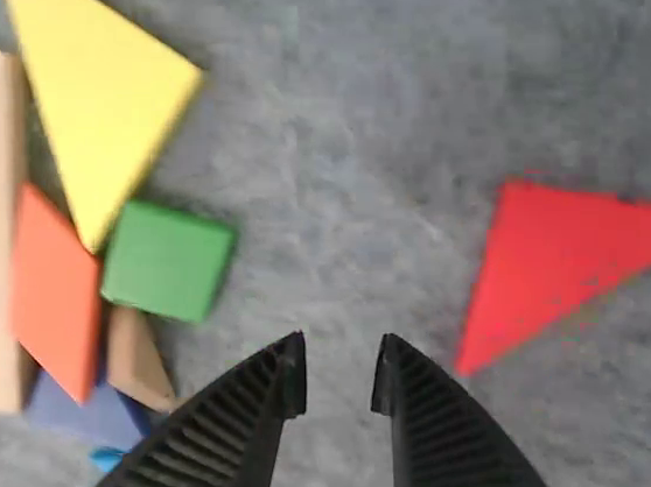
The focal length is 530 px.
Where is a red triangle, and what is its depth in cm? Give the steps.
Pixel: (559, 261)
Edges: (516, 181), (587, 300)
Size in pixels = sqrt((587 - 516)**2 + (300 - 181)**2) = 139 px
Real size ~ 4.8 cm
Depth = focal length * real size / size in pixels = 530 * 4.8 / 139 = 18.3 cm
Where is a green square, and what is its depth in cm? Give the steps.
Pixel: (168, 259)
Edges: (108, 246), (223, 277)
Size in pixels = sqrt((223 - 108)**2 + (277 - 246)**2) = 119 px
Real size ~ 3.8 cm
Depth = focal length * real size / size in pixels = 530 * 3.8 / 119 = 16.9 cm
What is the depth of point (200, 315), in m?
0.18
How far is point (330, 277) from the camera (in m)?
0.18
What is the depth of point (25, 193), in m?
0.17
